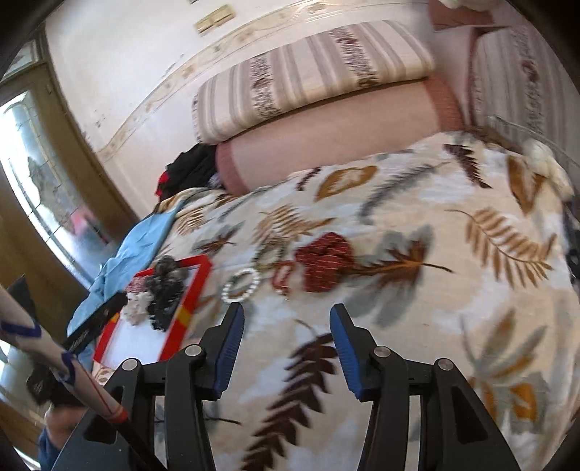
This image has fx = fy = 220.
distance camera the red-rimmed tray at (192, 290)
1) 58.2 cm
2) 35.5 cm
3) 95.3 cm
2
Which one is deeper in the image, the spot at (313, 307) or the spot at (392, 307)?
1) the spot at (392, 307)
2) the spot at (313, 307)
2
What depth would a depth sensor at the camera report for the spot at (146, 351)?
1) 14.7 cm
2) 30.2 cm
2
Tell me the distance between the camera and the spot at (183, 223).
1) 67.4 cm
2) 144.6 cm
1
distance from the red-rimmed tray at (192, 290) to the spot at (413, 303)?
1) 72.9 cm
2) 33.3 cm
2
